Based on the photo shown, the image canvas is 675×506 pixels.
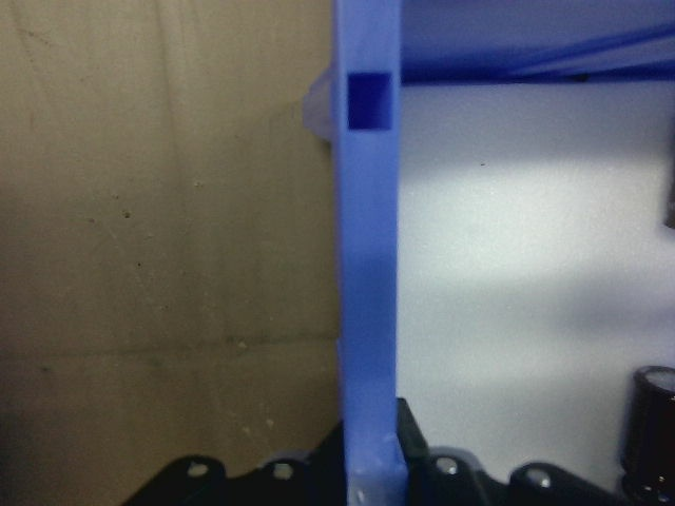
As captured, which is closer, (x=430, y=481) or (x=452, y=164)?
(x=430, y=481)

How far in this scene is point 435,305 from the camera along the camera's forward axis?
0.236 meters

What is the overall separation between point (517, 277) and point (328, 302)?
9.8 cm

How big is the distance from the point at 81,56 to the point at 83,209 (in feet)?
0.241

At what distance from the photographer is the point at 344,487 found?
0.112m

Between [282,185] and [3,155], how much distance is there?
5.40 inches

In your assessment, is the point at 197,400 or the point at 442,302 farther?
the point at 197,400

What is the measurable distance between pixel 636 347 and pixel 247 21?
250 millimetres

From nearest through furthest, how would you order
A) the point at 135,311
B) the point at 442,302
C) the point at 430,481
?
the point at 430,481 → the point at 442,302 → the point at 135,311

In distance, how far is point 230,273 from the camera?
0.853 ft

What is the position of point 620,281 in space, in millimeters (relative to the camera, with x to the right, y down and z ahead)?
(137, 15, 239)

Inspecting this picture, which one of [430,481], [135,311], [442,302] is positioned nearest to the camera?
[430,481]

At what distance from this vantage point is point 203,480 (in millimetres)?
107

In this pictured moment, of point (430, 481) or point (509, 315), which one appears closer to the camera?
point (430, 481)

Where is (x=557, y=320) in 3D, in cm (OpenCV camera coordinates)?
(10.6, 3.4, 23.9)

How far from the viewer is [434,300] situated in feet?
0.771

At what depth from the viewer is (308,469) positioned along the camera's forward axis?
0.369 feet

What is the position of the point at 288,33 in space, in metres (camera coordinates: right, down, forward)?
(-0.025, -0.105, 0.233)

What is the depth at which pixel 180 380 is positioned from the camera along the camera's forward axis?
27.3cm

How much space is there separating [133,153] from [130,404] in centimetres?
14.0

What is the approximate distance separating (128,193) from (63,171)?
0.106 feet

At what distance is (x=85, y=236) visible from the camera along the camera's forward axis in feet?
0.824

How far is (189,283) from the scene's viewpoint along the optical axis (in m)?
0.260
